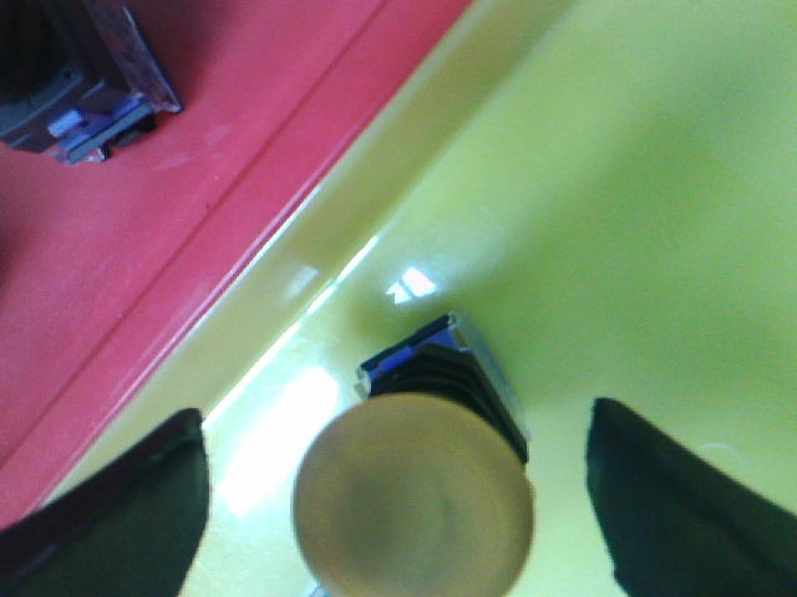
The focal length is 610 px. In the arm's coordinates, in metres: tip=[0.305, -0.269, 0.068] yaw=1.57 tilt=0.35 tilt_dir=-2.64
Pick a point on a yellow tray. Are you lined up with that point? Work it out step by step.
Yellow tray: at (577, 180)
Going straight down, the gripper lands at: (410, 452)
Offset right in the image ≈ 0.036 m
Offset up in the image ≈ 0.055 m
Image right, in the arm's axes = (cos(yaw), sin(yaw)) = (cos(1.57), sin(1.57)) = (0.001, 1.000)
Image up, in the arm's axes = (-sin(yaw), cos(yaw)) = (-1.000, 0.001)
Move = offset right × image right + offset up × image up = 0.036 × (0.001, 1.000) + 0.055 × (-1.000, 0.001) = (-0.055, 0.036) m
Goal = tip + move = (0.305, -0.269) + (-0.055, 0.036) = (0.250, -0.233) m
Distance to move = √((-0.055)² + 0.036²) = 0.066 m
Lined up (within 0.02 m)? 0.066 ≥ 0.02, so no
